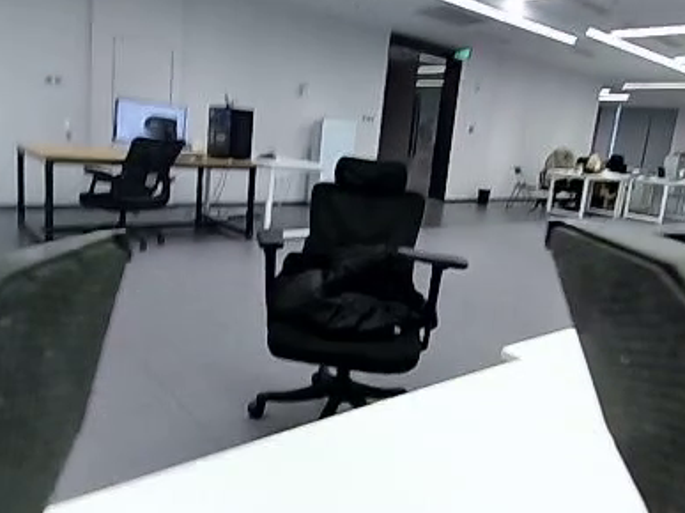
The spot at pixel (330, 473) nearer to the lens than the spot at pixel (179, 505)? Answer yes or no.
no

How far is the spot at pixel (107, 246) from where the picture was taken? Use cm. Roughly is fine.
9 centimetres

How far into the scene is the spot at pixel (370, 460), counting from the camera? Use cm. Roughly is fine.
57 centimetres

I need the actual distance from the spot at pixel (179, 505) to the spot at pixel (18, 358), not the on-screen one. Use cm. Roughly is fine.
45 centimetres

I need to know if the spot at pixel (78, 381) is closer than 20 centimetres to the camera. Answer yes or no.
yes

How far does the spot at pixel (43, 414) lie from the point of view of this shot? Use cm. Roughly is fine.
7 centimetres

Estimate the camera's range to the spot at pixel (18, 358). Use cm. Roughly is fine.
6 centimetres

